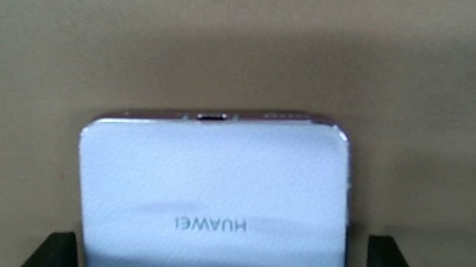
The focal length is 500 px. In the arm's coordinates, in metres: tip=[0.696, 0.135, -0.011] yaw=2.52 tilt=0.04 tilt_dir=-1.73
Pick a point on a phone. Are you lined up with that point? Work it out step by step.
Phone: at (212, 245)
Spot straight below the gripper: (227, 248)
Offset right in the picture ≈ -0.002 m
Offset up in the picture ≈ 0.012 m
Picture right, in the arm's axes = (cos(yaw), sin(yaw)) = (cos(2.52), sin(2.52)) = (-0.813, 0.582)
Picture up, in the arm's axes = (-sin(yaw), cos(yaw)) = (-0.582, -0.813)
Move = offset right × picture right + offset up × picture up = -0.002 × (-0.813, 0.582) + 0.012 × (-0.582, -0.813) = (-0.005, -0.011) m
Goal = tip + move = (0.696, 0.135) + (-0.005, -0.011) = (0.691, 0.124) m
Length of the move = √((-0.005)² + (-0.011)²) = 0.012 m
Lined up (within 0.02 m)? 0.012 < 0.02, so yes
